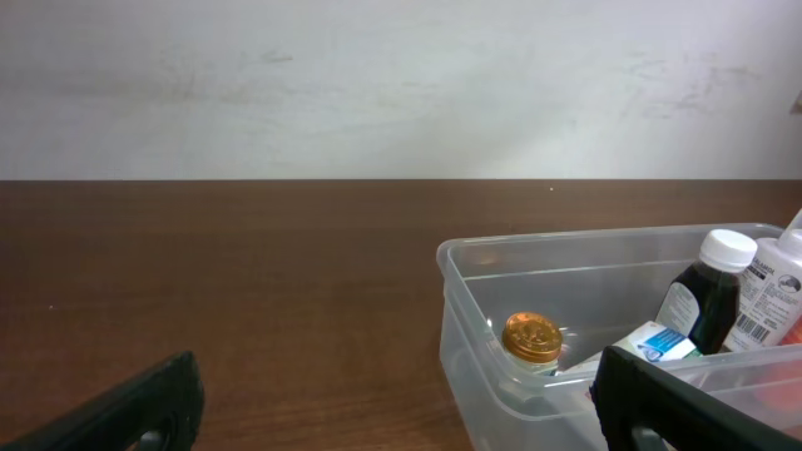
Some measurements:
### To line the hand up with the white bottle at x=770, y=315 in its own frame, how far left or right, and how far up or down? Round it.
Right by 11 in, down by 5 in.

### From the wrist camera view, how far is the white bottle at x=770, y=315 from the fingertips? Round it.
15 in.

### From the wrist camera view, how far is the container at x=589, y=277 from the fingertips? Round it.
12 in.

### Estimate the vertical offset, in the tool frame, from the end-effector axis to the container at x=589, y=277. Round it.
Down by 5 in.

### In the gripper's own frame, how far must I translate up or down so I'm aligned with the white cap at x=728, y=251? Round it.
Down by 3 in.

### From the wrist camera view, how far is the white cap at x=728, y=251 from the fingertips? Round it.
12 in.

